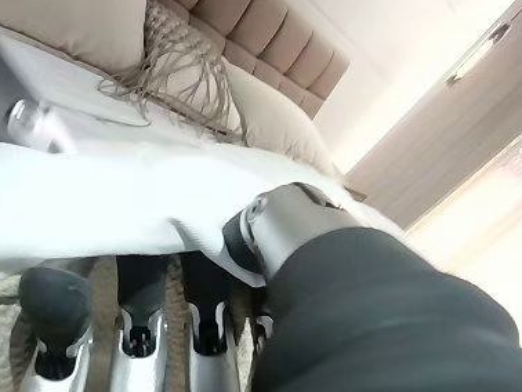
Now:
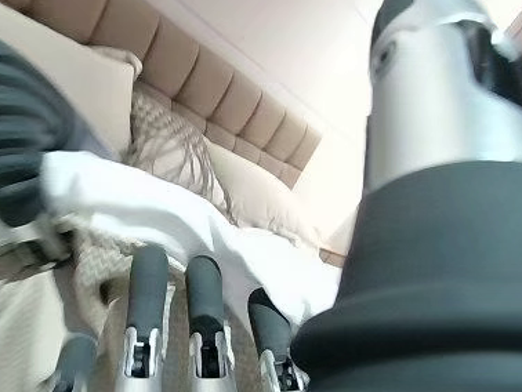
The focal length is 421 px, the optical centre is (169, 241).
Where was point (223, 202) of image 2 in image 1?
[238, 127]
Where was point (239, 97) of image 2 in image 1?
[262, 13]
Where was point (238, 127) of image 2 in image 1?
[259, 48]
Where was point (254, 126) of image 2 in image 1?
[277, 47]
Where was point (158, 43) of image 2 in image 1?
out of view
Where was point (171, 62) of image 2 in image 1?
out of view
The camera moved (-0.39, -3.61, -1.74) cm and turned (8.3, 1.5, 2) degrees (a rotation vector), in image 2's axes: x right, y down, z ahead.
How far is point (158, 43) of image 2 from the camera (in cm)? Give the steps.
In image 1: out of view, so can't triangulate
Depth ≈ 131.6 cm
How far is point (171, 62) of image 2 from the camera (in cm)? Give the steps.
In image 1: out of view, so can't triangulate
Depth ≈ 137.7 cm
